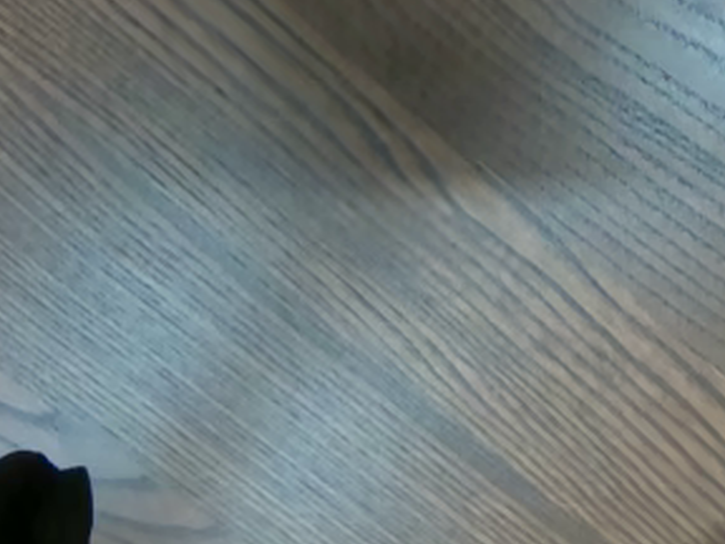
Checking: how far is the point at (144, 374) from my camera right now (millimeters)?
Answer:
roughly 286 mm
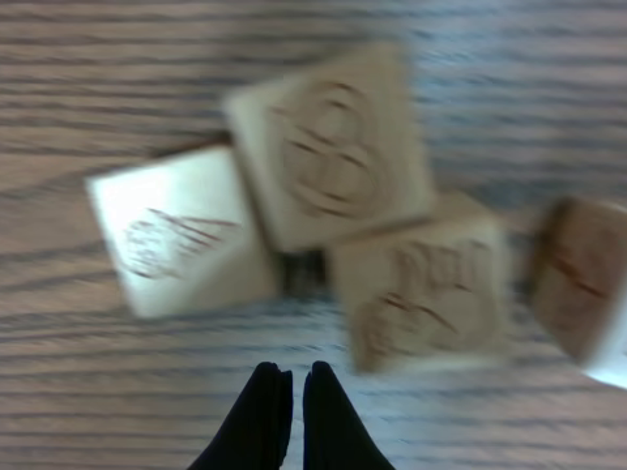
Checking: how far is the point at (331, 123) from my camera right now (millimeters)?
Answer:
roughly 73 mm
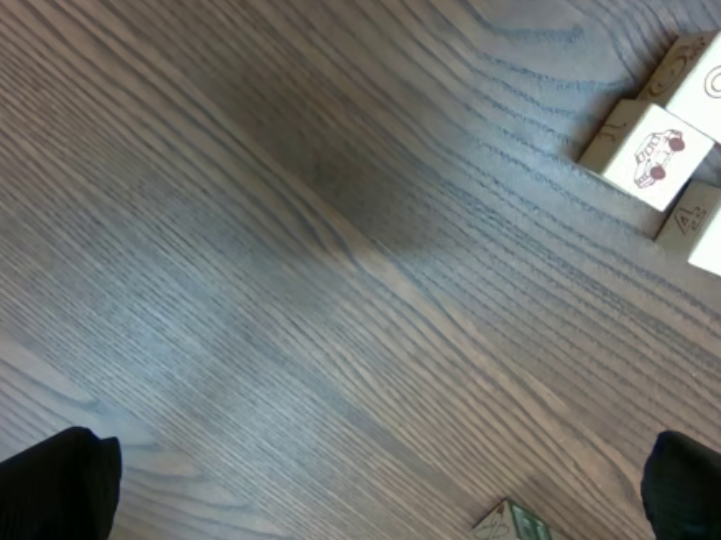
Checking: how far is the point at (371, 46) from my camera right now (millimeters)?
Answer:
roughly 216 mm
